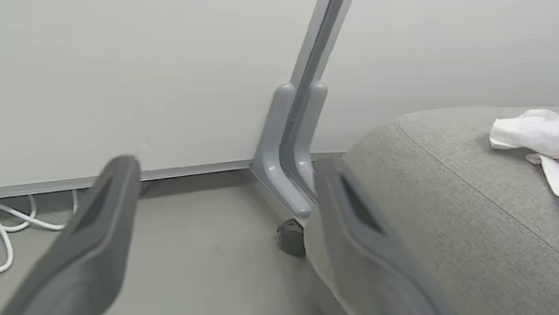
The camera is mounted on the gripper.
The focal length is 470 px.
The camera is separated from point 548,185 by 19 inches.
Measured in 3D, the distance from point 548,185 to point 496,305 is 5 inches.
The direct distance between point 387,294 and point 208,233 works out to 30 inches.
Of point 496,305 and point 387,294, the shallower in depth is point 387,294.
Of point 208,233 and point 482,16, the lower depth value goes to point 208,233.
